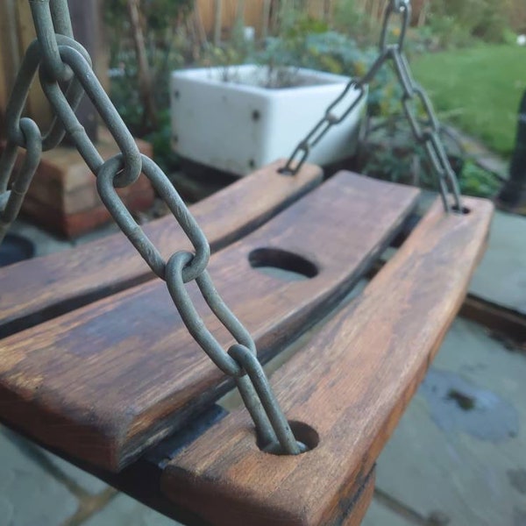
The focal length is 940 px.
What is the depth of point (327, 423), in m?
1.35
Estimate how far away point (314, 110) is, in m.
2.74
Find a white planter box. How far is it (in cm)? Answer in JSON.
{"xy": [257, 117], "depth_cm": 263.5}
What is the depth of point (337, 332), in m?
1.49
